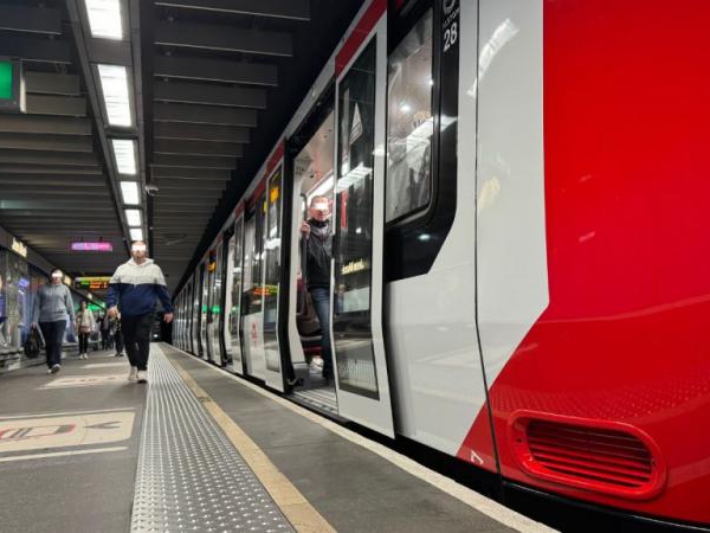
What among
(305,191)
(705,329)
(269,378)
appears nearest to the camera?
(705,329)

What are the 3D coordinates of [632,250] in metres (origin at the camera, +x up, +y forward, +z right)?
(0.04, 1.55, 0.76)

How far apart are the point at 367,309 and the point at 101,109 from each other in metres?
5.78

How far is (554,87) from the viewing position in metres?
1.80

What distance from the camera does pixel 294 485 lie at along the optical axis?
213 cm

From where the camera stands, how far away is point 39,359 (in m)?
14.0

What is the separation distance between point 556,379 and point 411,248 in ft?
3.48

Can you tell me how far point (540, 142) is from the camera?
72.1 inches

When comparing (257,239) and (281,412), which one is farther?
(257,239)

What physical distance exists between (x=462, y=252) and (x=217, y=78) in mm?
4635

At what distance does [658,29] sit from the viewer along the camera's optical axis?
1573mm

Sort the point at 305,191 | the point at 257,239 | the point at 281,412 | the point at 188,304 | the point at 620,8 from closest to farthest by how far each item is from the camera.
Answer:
1. the point at 620,8
2. the point at 281,412
3. the point at 257,239
4. the point at 305,191
5. the point at 188,304

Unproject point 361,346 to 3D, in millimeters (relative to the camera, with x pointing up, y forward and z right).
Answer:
(-415, 2984, 34)

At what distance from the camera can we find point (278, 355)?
17.3ft

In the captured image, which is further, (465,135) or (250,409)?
(250,409)

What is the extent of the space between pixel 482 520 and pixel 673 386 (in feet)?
2.11

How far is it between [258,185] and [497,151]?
19.4ft

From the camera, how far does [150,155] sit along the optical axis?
8763 millimetres

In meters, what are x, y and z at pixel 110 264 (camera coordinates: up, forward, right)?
(0.07, 24.24, -10.23)

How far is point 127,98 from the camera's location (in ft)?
22.5

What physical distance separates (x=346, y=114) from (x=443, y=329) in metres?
1.91

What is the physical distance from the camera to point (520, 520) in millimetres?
1583
